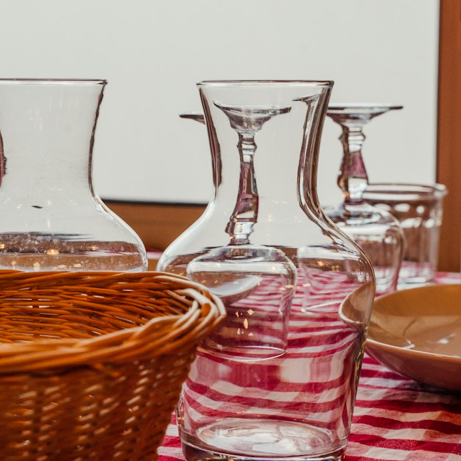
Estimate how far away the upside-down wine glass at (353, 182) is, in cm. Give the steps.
Edges: (375, 105), (377, 295)
Real span ≈ 23.4 cm
Apparent span = sqrt((377 - 375)^2 + (295 - 105)^2) = 190 px
Focal length ≈ 1020 px
Distance from the camera = focal length * real span / apparent span = 1020 * 23.4 / 190 = 125.6 cm
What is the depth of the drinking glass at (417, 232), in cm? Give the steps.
Edges: (402, 183), (402, 288)
Real span ≈ 15.2 cm
Apparent span = 288 - 183 = 105 px
Distance from the camera = focal length * real span / apparent span = 1020 * 15.2 / 105 = 147.7 cm
